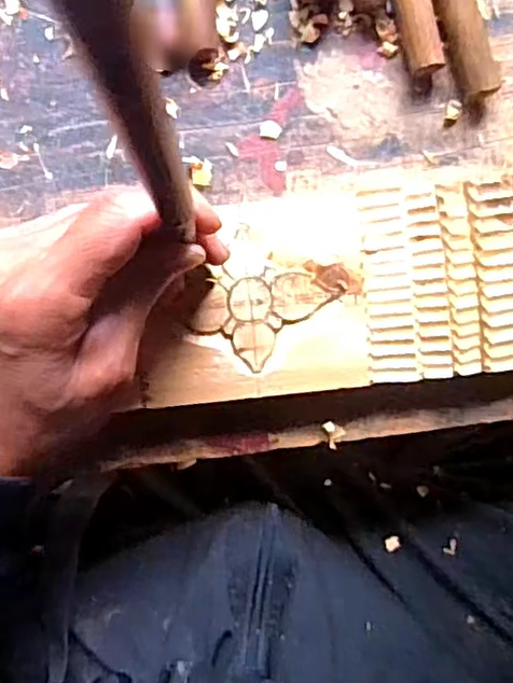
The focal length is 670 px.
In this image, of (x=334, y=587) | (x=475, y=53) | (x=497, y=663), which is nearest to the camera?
(x=475, y=53)

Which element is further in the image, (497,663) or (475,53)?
(497,663)

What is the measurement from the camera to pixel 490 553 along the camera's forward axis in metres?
0.48

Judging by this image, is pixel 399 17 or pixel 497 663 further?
pixel 497 663

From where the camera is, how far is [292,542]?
412 millimetres

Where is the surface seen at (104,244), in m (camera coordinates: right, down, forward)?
(-0.055, -0.036, 0.230)

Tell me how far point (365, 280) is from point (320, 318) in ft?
0.10

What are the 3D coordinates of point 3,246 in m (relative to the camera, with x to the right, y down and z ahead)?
(-0.096, -0.037, 0.244)

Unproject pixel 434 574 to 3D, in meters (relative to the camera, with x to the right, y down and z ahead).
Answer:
(0.120, 0.157, 0.486)

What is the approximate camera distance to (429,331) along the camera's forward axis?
0.34 meters

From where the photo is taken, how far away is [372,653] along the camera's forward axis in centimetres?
41.0

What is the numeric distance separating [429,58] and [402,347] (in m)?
0.15

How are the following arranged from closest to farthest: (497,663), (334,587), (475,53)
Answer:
(475,53), (334,587), (497,663)

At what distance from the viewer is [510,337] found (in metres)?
0.35

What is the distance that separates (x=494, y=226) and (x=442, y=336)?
6.0 centimetres

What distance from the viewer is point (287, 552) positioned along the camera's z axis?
40.8 cm

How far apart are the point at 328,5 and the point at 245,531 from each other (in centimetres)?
30.2

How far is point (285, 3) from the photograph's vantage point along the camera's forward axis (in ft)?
1.12

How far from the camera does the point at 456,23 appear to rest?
1.094ft

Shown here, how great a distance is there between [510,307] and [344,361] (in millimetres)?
87

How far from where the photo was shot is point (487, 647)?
465mm

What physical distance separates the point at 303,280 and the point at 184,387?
8.0 cm
